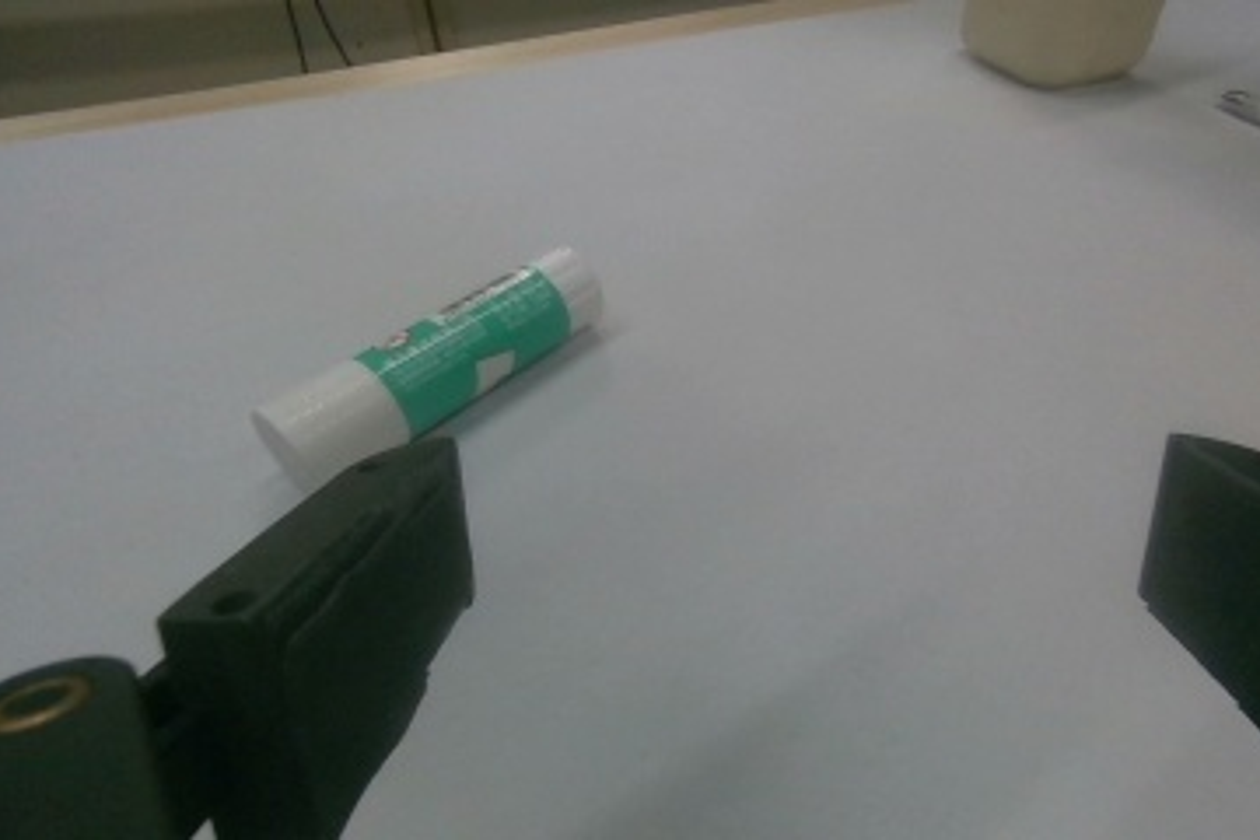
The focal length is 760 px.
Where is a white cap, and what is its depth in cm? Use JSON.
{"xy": [344, 421], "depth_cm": 18.2}
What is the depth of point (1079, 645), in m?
0.166
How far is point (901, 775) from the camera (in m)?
0.146
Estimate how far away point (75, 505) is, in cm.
18.6
